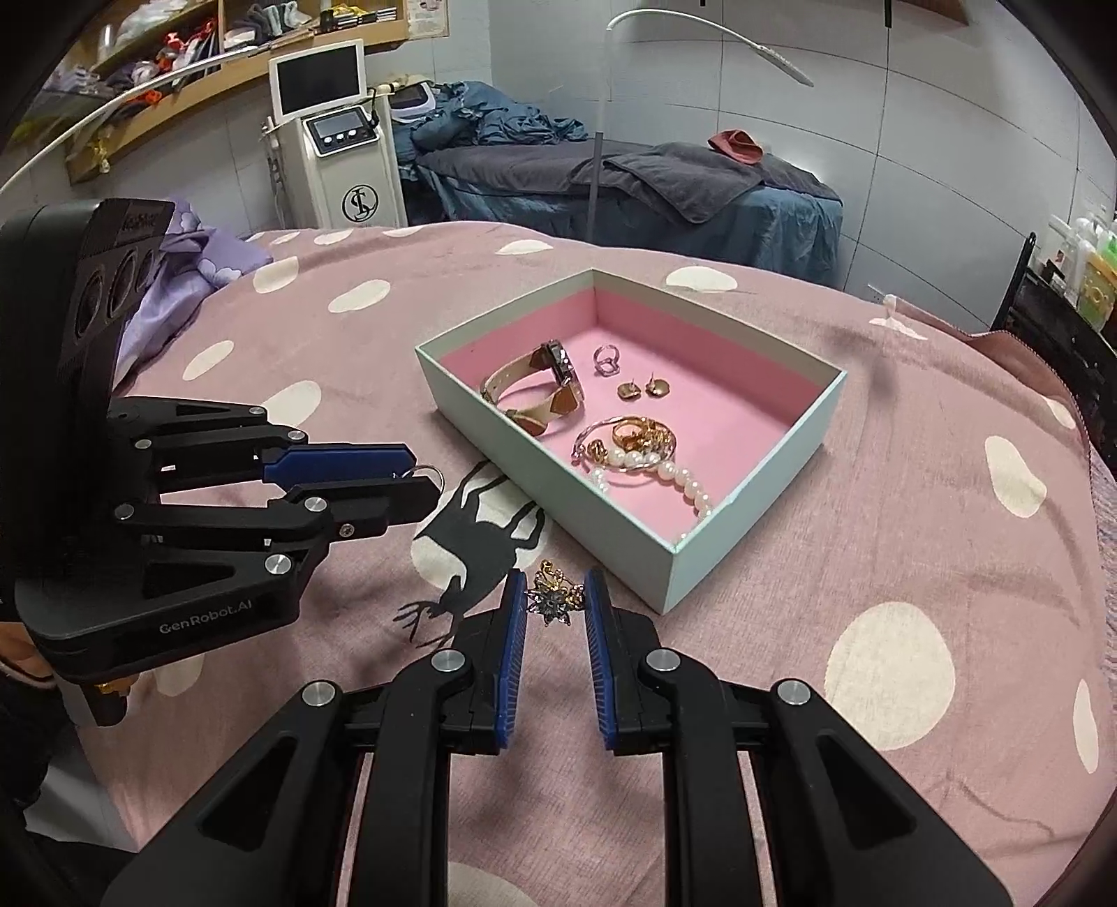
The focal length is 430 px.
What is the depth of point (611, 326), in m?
0.317
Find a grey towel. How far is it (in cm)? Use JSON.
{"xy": [685, 174], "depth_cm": 66.0}
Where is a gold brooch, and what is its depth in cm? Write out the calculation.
Position in the image: (554, 594)
Edge pixels: (539, 616), (568, 577)
Span in the image = sqrt((568 - 539)**2 + (616 - 577)**2) = 49 px
Actual span ~ 1.5 cm
Distance = focal length * actual span / span in the image = 430 * 1.5 / 49 = 13.2 cm
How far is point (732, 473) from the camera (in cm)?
21.0
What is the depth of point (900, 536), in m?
0.163
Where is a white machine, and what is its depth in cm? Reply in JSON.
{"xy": [343, 132], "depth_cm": 94.0}
